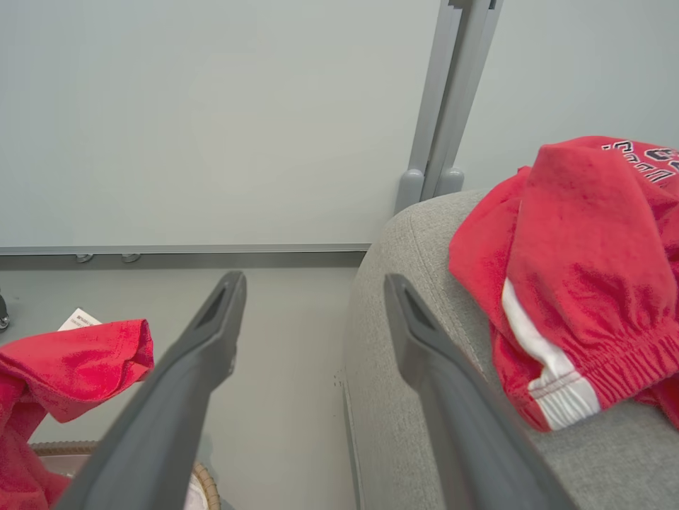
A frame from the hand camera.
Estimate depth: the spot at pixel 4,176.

approximately 51.0 cm

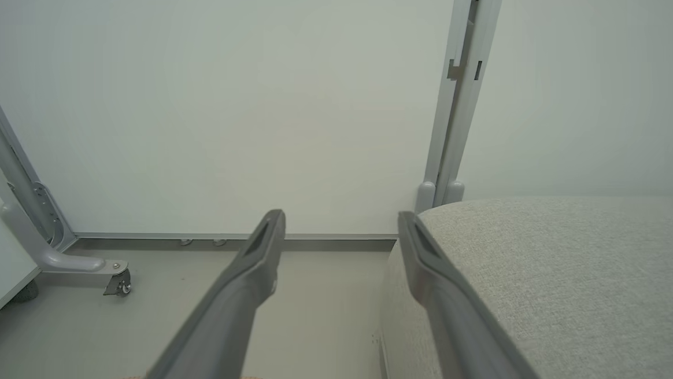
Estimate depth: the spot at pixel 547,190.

approximately 68.9 cm

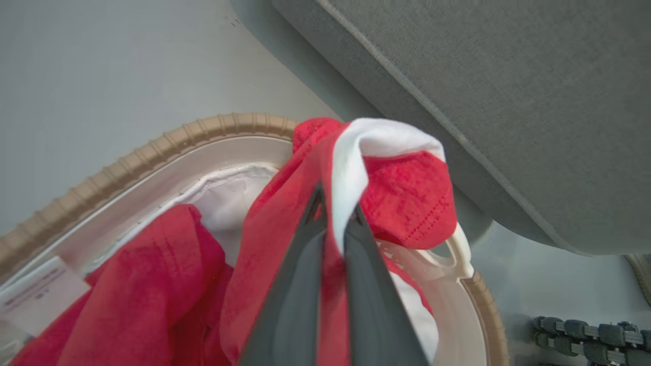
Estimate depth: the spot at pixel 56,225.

approximately 8.9 cm

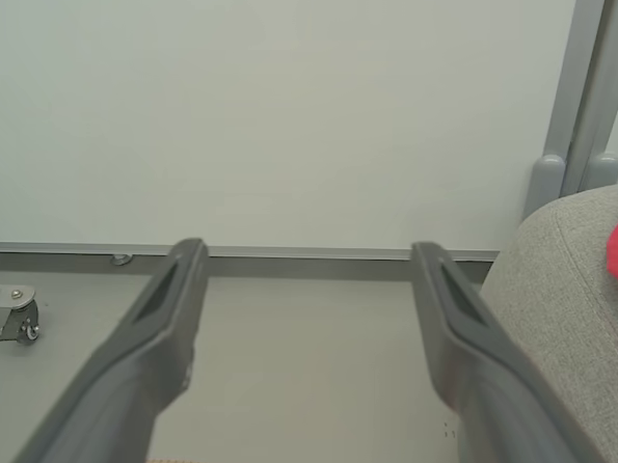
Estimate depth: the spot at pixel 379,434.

approximately 61.0 cm

